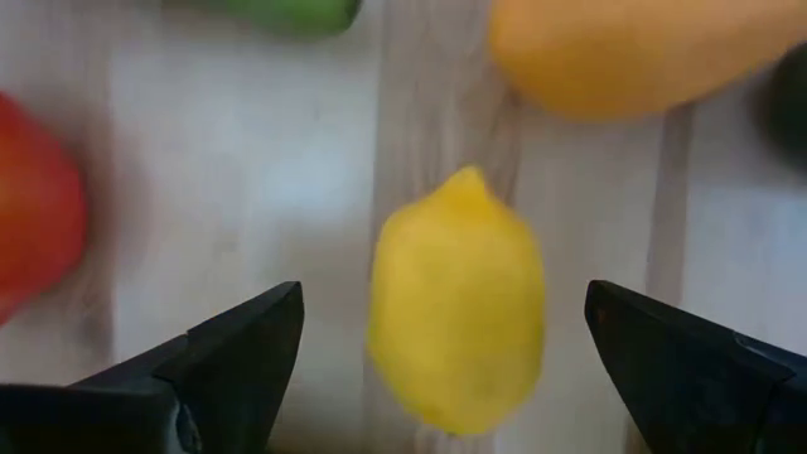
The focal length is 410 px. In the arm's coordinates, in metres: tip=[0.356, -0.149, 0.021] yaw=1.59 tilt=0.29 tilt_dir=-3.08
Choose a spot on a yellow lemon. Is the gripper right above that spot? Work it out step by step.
Yellow lemon: at (457, 303)
Where the gripper would land: (445, 302)
Offset right in the picture ~ 0.003 m
Offset up in the picture ~ 0.000 m
Picture right, in the arm's axes = (cos(yaw), sin(yaw)) = (cos(1.59), sin(1.59)) = (-0.019, 1.000)
Picture up, in the arm's axes = (-sin(yaw), cos(yaw)) = (-1.000, -0.019)
Move = offset right * picture right + offset up * picture up = 0.003 * (-0.019, 1.000) + 0.000 * (-1.000, -0.019) = (0.000, 0.003) m
Target = tip + move = (0.356, -0.149) + (0.000, 0.003) = (0.356, -0.146) m
Distance to move = sqrt(0.000**2 + 0.003**2) = 0.003 m
Lined up (within 0.02 m)? 0.003 < 0.02, so yes
